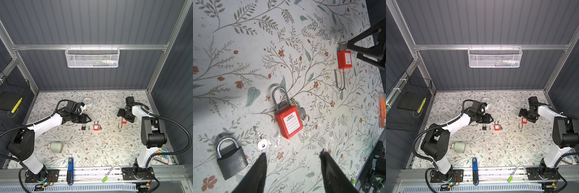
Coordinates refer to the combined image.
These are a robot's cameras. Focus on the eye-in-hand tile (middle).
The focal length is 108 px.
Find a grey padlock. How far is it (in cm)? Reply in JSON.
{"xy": [231, 160], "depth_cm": 14.8}
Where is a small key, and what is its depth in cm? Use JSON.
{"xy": [260, 140], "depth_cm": 18.3}
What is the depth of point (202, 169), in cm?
14.0
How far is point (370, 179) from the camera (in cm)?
37.8
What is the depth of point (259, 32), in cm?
19.0
